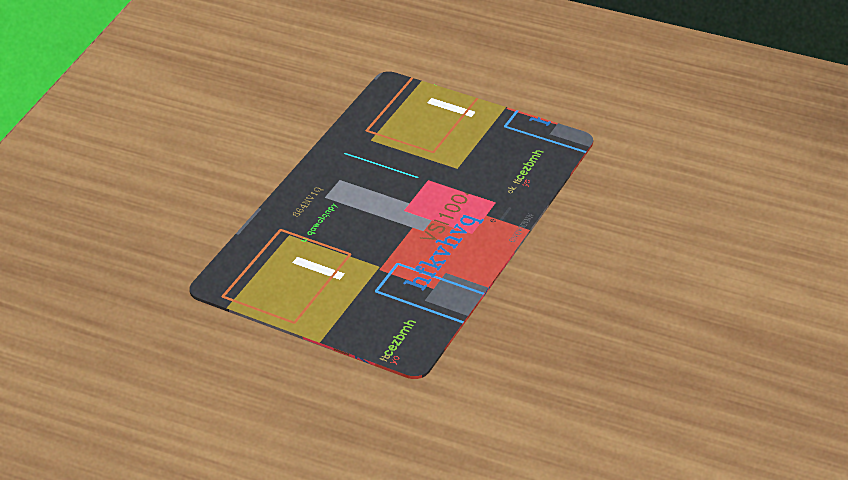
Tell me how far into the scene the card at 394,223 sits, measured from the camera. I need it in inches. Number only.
16.3
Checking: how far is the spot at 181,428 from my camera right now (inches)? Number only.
14.6
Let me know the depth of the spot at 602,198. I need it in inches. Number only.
16.6
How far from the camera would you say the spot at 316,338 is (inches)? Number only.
15.3
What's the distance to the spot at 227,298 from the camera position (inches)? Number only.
15.6
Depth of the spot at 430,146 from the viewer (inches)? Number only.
17.1
